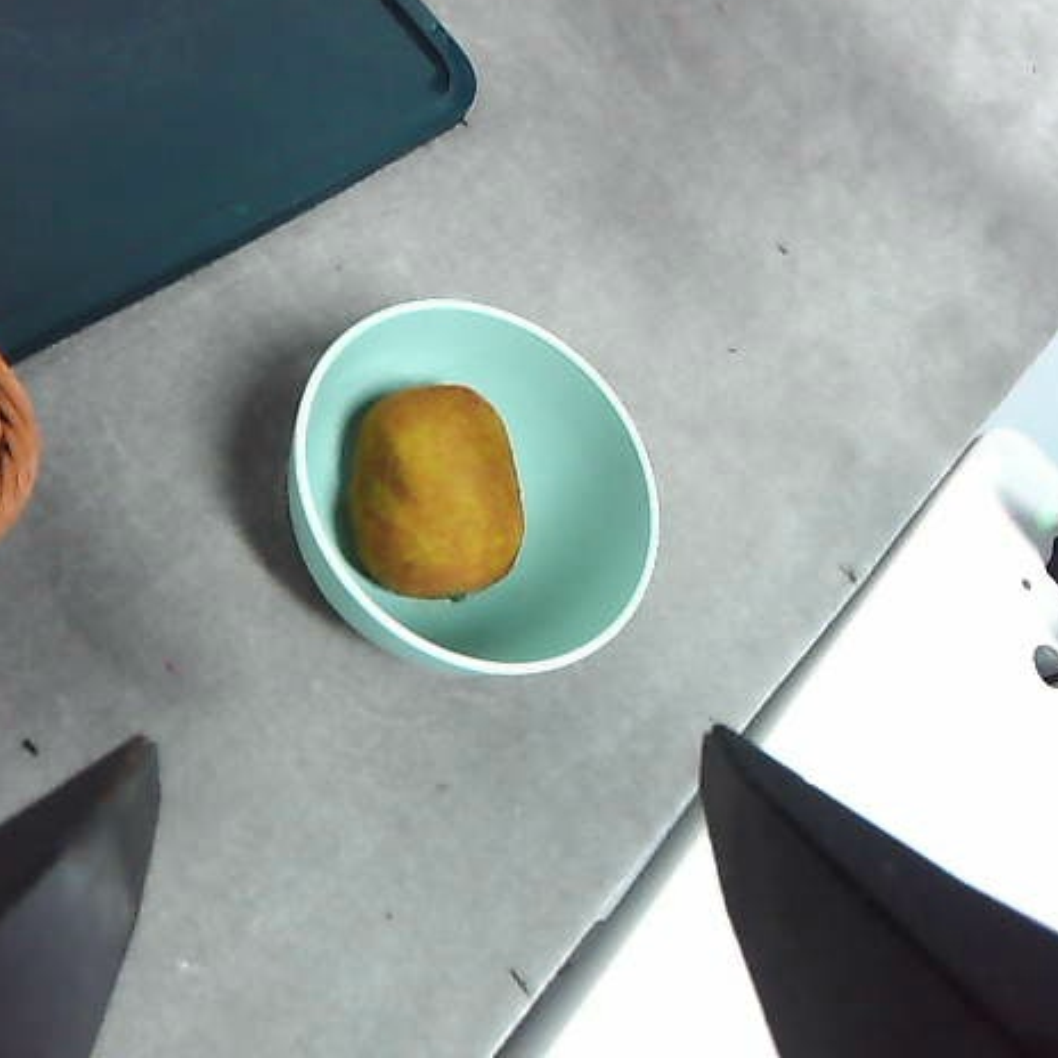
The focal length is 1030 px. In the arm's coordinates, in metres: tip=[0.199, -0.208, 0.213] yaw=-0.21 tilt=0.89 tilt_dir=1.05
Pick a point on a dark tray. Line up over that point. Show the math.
Dark tray: pixel (76, 133)
Where the gripper would land: (193, 927)
Error right in the picture ≈ -0.068 m
Error up in the picture ≈ 0.248 m
Picture right, in the arm's axes = (cos(yaw), sin(yaw)) = (cos(-0.21), sin(-0.21)) = (0.978, -0.208)
Picture up, in the arm's axes = (-sin(yaw), cos(yaw)) = (0.208, 0.978)
Move = error right × picture right + error up × picture up = -0.068 × (0.978, -0.208) + 0.248 × (0.208, 0.978) = (-0.015, 0.257) m
New position = tip + move = (0.199, -0.208) + (-0.015, 0.257) = (0.184, 0.049) m
Length of the move = √((-0.015)² + 0.257²) = 0.257 m
Lined up already (within 0.02 m)? 0.257 ≥ 0.02, so no
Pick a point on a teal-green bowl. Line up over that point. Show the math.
Teal-green bowl: pixel (571, 591)
Where the gripper would land: (193, 927)
Error right in the picture ≈ 0.106 m
Error up in the picture ≈ 0.101 m
Picture right, in the arm's axes = (cos(yaw), sin(yaw)) = (cos(-0.21), sin(-0.21)) = (0.978, -0.208)
Picture up, in the arm's axes = (-sin(yaw), cos(yaw)) = (0.208, 0.978)
Move = error right × picture right + error up × picture up = 0.106 × (0.978, -0.208) + 0.101 × (0.208, 0.978) = (0.125, 0.077) m
New position = tip + move = (0.199, -0.208) + (0.125, 0.077) = (0.324, -0.131) m
Length of the move = √(0.125² + 0.077²) = 0.147 m
Lined up already (within 0.02 m)? 0.147 ≥ 0.02, so no
